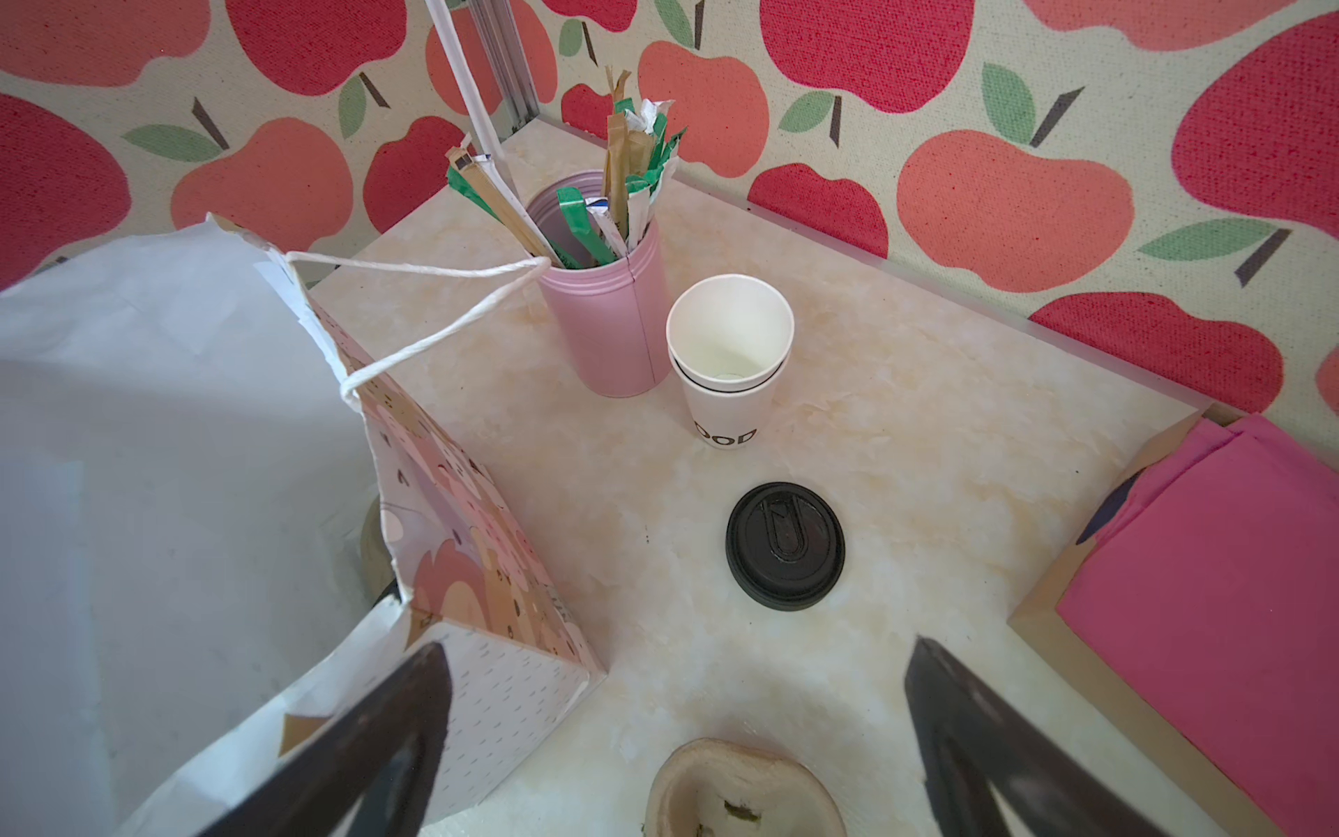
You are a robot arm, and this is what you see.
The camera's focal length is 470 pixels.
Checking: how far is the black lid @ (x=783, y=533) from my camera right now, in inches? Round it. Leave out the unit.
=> 14
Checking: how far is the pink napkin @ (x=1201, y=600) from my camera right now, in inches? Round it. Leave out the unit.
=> 11
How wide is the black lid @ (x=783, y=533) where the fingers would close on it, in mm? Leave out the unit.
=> 86
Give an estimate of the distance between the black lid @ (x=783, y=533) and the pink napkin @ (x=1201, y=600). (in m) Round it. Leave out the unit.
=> 0.25
